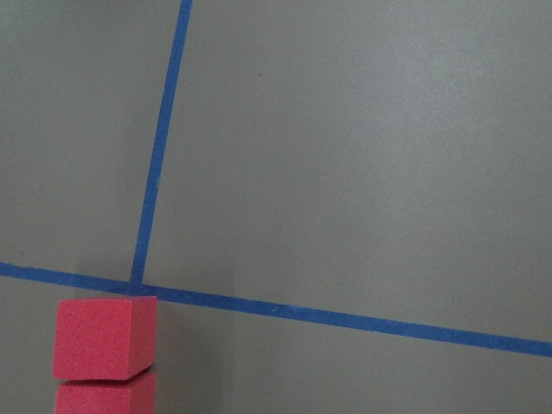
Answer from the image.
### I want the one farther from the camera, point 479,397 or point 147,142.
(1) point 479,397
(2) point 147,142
2

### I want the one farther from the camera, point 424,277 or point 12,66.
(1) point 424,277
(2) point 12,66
2

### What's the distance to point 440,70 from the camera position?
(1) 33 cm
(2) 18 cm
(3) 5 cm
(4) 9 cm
1

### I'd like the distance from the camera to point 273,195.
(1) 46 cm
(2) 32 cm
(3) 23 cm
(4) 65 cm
2

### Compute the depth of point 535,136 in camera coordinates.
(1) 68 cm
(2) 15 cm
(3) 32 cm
3

